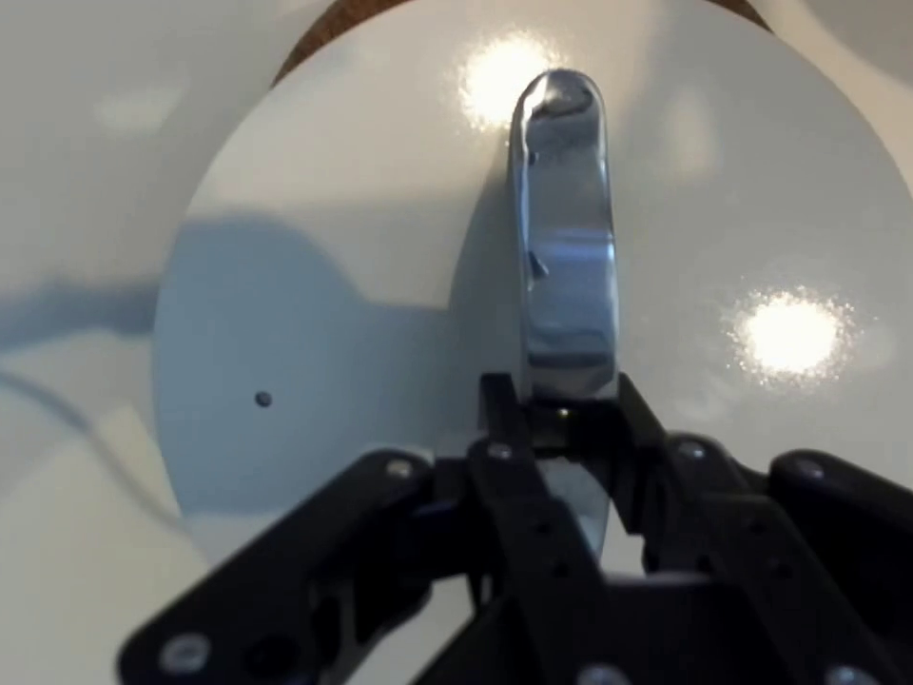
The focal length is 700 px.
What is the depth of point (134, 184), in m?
0.227
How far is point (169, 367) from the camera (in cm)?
18.0
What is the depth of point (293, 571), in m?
0.095
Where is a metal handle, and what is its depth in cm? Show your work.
Pixel: (568, 257)
Endpoints: (555, 70), (570, 395)
Size in pixels = √((570 − 555)² + (395 − 70)²) = 325 px
True size ≈ 7.5 cm
Depth = focal length × true size ÷ size in pixels = 700 × 7.5 ÷ 325 = 16.2 cm
